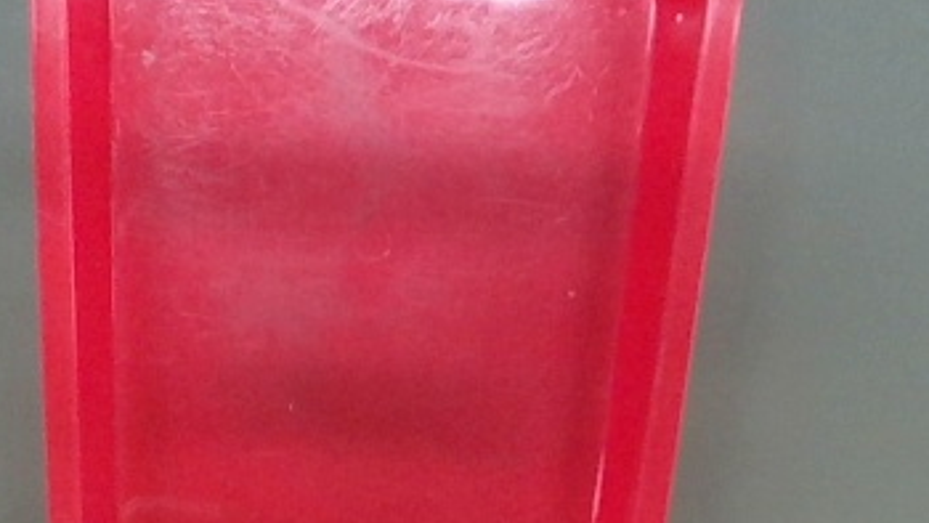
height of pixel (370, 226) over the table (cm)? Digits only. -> 0.0
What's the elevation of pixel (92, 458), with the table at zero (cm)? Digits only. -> 2.1
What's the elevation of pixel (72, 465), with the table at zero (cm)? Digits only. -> 3.0
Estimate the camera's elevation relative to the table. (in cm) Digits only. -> 42.7
